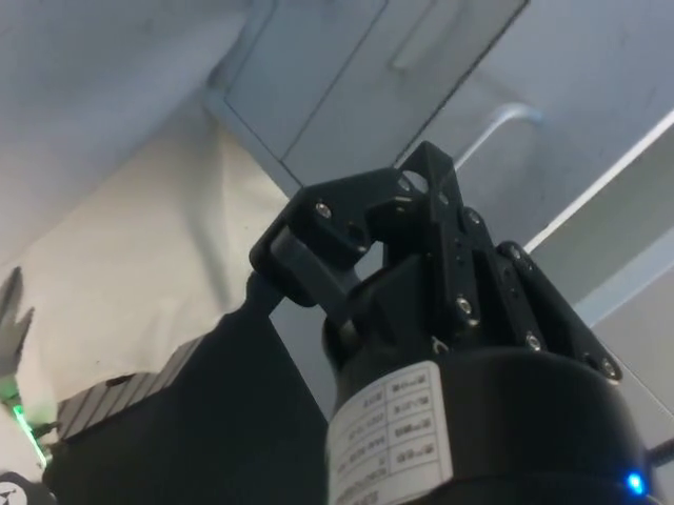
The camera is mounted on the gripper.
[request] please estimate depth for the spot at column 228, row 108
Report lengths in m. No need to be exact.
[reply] 0.53 m
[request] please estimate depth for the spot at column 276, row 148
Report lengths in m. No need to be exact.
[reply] 0.51 m
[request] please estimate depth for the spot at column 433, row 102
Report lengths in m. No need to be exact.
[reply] 0.43 m
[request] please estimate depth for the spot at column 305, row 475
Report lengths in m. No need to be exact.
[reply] 1.14 m
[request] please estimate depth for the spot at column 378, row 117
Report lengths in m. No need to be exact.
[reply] 0.45 m
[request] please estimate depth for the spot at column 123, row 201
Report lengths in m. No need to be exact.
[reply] 0.59 m
